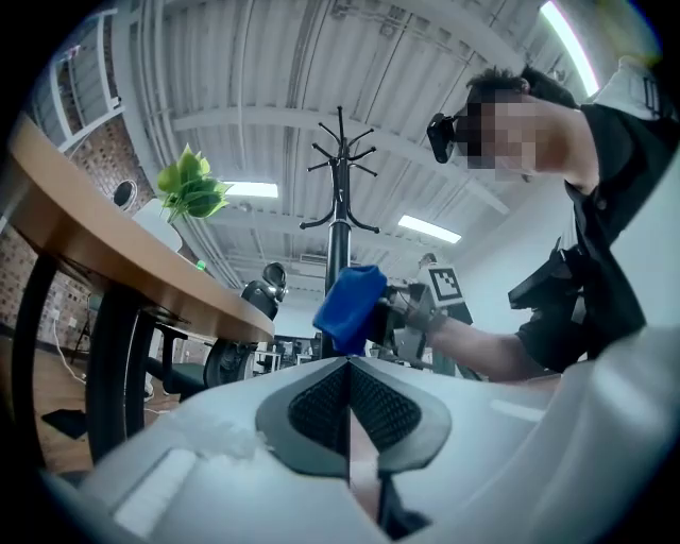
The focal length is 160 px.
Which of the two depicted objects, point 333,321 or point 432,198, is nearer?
point 333,321

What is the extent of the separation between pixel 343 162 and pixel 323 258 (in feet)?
10.342

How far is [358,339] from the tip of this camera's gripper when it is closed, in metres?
0.126

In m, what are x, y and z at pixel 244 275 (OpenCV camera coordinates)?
(-3.108, -0.068, 4.363)

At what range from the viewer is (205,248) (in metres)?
2.792

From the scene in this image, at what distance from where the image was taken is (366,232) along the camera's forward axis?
9.953ft

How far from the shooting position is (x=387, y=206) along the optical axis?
8.438ft

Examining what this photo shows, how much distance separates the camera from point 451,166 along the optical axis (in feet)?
5.469

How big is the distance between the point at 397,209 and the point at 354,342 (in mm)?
2868

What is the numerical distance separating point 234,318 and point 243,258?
13.699 ft

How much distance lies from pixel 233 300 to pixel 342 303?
0.463 ft

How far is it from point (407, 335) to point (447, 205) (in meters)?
3.082

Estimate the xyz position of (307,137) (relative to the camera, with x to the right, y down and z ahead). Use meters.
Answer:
(-0.499, -1.756, 1.588)

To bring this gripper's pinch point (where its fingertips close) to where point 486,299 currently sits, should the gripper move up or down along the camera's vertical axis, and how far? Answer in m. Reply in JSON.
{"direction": "down", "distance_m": 0.344}

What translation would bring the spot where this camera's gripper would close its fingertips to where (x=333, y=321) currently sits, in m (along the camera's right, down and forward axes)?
(-0.029, 0.009, 0.113)

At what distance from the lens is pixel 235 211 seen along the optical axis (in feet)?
7.925

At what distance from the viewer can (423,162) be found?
1633 millimetres

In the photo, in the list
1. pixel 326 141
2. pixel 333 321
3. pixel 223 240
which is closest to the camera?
pixel 333 321

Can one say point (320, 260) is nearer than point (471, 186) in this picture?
No

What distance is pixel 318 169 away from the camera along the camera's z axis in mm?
1989

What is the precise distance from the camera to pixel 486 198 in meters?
1.879

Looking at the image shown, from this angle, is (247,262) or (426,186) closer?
(426,186)

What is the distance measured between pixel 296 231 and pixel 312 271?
1406 millimetres

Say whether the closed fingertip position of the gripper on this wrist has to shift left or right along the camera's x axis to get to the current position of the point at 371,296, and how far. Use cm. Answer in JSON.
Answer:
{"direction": "right", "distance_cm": 2.6}

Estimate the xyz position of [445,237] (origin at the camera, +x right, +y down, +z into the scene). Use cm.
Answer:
(157.0, -65.1, 229.3)

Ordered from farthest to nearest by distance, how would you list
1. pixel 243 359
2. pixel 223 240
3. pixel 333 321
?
pixel 223 240, pixel 243 359, pixel 333 321

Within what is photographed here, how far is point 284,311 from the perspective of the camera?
508.1 centimetres
